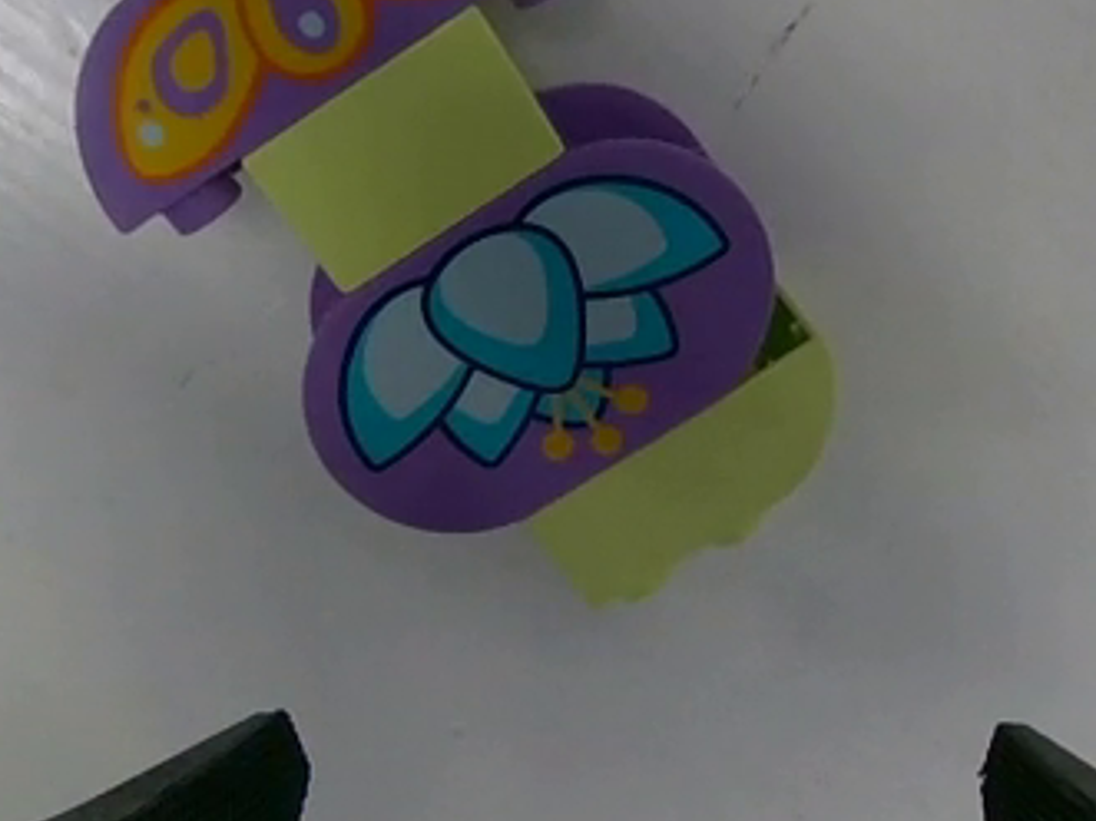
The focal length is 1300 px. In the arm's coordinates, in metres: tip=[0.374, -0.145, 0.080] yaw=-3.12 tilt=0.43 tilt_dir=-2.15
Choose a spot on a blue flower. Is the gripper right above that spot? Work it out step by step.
Blue flower: pixel (511, 336)
Where the gripper would land: (580, 575)
Error right in the image ≈ -0.007 m
Error up in the image ≈ 0.036 m
Image right, in the arm's axes = (cos(yaw), sin(yaw)) = (cos(-3.12), sin(-3.12)) = (-1.000, -0.022)
Image up, in the arm's axes = (-sin(yaw), cos(yaw)) = (0.022, -1.000)
Move = error right * image right + error up * image up = -0.007 * (-1.000, -0.022) + 0.036 * (0.022, -1.000) = (0.008, -0.036) m
Goal = tip + move = (0.374, -0.145) + (0.008, -0.036) = (0.382, -0.181) m
Length of the move = sqrt(0.008^2 + (-0.036)^2) = 0.037 m
Lined up (within 0.02 m)? 0.037 >= 0.02, so no
